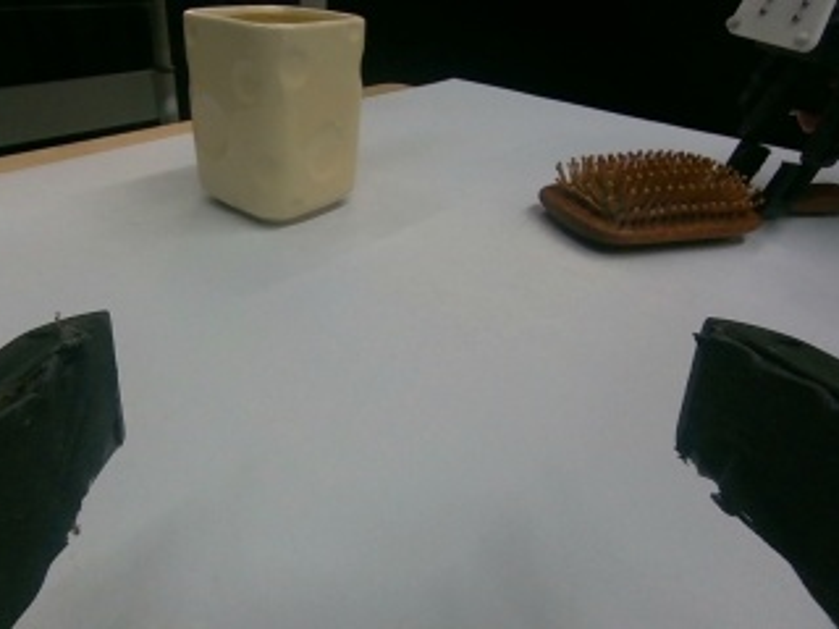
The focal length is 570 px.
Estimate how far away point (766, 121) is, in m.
0.38
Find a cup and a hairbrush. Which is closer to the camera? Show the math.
Cup: pixel (276, 114), depth ≈ 30.1 cm
Hairbrush: pixel (648, 197), depth ≈ 33.2 cm
Comparison: 30.1 < 33.2
Answer: cup
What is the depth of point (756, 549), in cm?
17.2
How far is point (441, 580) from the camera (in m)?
0.16
